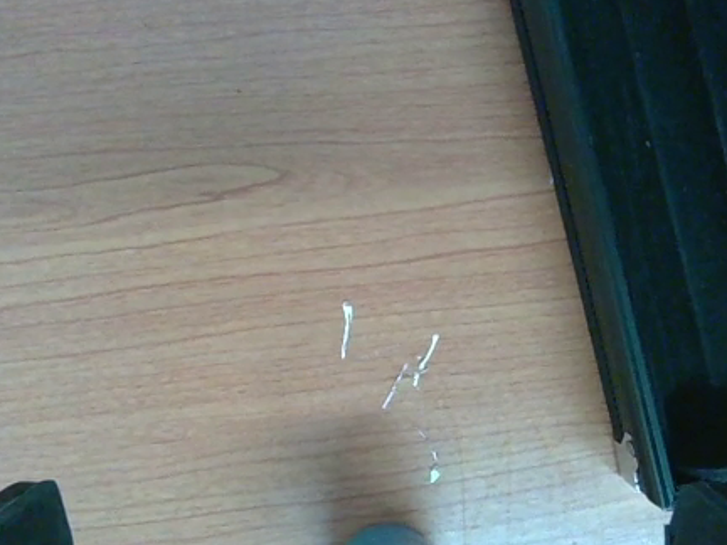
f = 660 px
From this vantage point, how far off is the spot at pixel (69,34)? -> 23.3cm
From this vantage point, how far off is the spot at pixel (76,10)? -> 23.4cm
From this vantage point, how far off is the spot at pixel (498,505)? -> 23.0cm
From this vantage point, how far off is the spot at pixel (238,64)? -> 23.6cm
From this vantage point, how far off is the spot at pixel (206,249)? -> 23.0cm
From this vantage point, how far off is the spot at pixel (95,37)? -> 23.3cm
